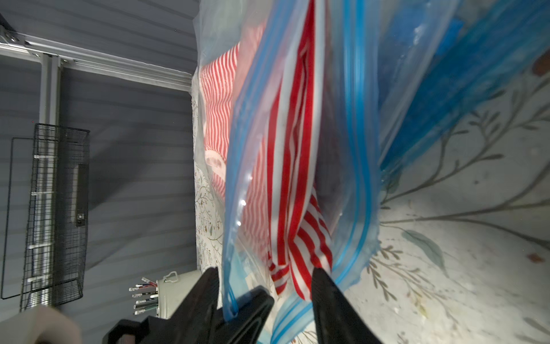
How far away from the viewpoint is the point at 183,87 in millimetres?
718

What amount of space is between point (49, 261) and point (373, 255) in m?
0.745

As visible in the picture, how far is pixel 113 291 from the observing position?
1.863 feet

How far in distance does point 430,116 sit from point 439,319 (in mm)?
107

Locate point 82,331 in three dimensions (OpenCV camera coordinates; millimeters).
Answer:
(-503, 416, 527)

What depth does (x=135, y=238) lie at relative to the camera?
1.995 feet

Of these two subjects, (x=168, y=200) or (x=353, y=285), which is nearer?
(x=353, y=285)

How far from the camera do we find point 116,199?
59.3cm

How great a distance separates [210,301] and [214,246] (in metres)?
0.413

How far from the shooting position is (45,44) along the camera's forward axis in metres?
0.518

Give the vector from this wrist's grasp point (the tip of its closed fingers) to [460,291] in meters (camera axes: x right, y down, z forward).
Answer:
(0.102, 0.010, 0.006)

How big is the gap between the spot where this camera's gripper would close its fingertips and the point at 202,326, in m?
0.033

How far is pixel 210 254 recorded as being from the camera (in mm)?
493

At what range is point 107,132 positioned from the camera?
59.8 centimetres

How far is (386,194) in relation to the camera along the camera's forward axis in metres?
0.132

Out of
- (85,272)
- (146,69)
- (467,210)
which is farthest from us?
(146,69)

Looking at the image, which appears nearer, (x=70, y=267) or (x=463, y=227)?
(x=463, y=227)

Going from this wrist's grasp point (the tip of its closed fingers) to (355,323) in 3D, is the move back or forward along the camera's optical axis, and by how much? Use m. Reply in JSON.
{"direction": "back", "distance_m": 0.034}

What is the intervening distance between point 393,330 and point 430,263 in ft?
0.175

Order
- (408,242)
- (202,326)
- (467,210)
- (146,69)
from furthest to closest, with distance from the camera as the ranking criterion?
(146,69), (408,242), (467,210), (202,326)

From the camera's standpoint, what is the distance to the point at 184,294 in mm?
513

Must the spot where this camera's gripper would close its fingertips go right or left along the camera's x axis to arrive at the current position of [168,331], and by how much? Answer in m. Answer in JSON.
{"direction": "left", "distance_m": 0.031}

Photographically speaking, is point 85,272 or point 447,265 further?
point 85,272

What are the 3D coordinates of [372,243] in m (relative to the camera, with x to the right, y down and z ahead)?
(0.076, 0.050, 0.138)

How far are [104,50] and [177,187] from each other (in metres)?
0.436

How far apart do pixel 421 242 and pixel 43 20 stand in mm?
809

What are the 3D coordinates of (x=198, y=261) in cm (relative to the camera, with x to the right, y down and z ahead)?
(-20.9, 26.5, 59.6)
